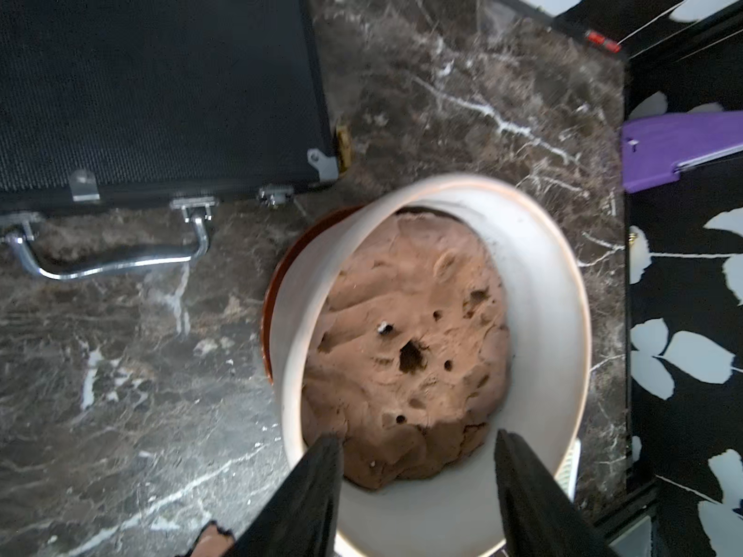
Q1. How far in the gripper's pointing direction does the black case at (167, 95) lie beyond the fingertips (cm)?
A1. Around 16.1 cm.

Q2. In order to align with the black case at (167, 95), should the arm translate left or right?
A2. Left.

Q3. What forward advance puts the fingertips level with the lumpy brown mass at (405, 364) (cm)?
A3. Around 10.9 cm.

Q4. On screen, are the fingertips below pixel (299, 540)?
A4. No.

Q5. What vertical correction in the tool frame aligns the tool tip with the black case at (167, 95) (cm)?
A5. Up 9.1 cm.

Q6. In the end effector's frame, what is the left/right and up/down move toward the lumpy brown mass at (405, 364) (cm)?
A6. Left 0.9 cm, then down 7.0 cm.

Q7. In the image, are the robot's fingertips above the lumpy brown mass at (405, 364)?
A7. No.

